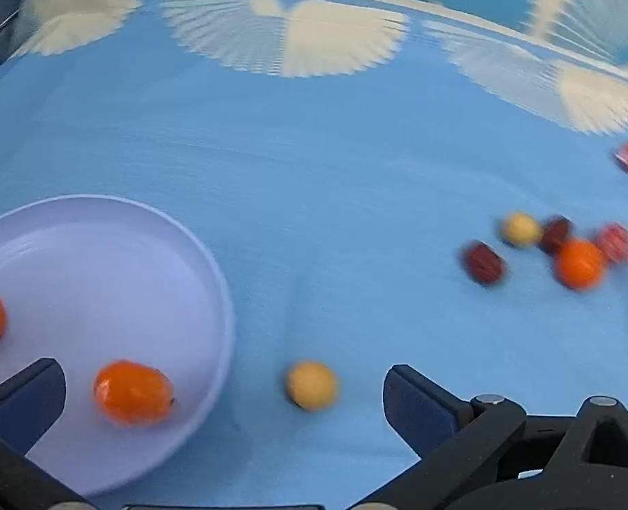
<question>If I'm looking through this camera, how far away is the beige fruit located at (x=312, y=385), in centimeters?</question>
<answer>Approx. 26.8cm.</answer>
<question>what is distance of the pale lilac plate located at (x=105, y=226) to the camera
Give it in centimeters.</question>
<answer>Approx. 31.8cm.</answer>
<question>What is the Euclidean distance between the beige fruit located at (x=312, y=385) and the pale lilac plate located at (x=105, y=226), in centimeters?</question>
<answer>Approx. 17.0cm.</answer>
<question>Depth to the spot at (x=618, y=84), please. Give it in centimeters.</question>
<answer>Approx. 52.5cm.</answer>
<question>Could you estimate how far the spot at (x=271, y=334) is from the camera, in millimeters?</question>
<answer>Approx. 303mm.</answer>
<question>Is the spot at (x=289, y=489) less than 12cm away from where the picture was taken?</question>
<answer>No.</answer>
